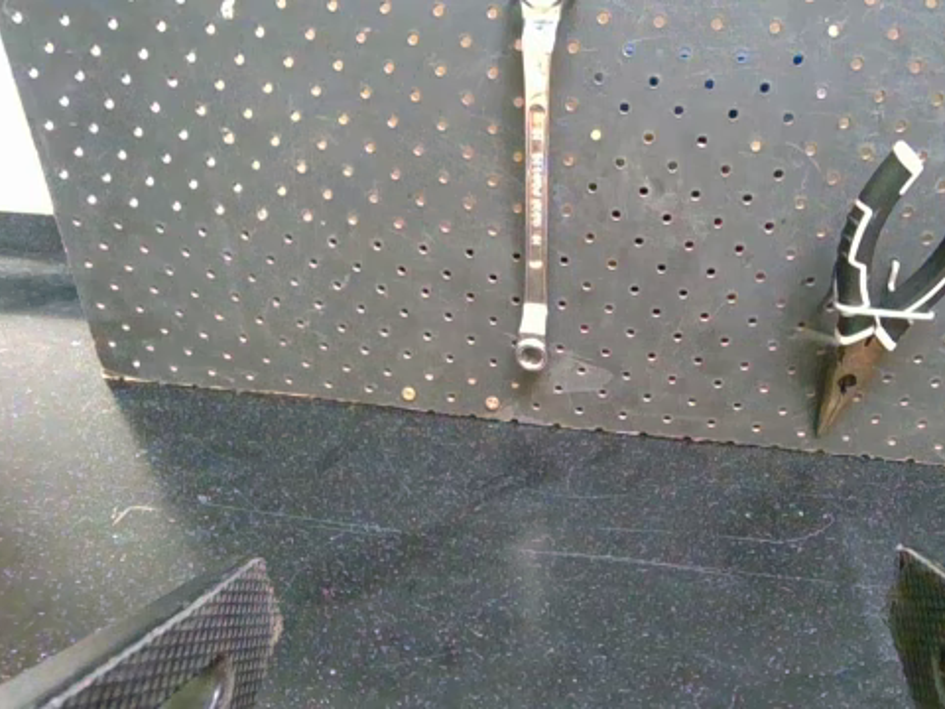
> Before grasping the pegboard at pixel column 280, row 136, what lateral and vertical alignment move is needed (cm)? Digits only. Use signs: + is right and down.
(-16.9, -2.8)
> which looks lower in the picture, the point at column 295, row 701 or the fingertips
the point at column 295, row 701
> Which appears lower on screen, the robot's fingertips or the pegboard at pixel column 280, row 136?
the robot's fingertips
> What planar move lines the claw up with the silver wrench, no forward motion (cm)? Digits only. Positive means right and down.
(-2.7, -7.3)
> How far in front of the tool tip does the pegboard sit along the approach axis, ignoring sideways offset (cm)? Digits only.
27.0
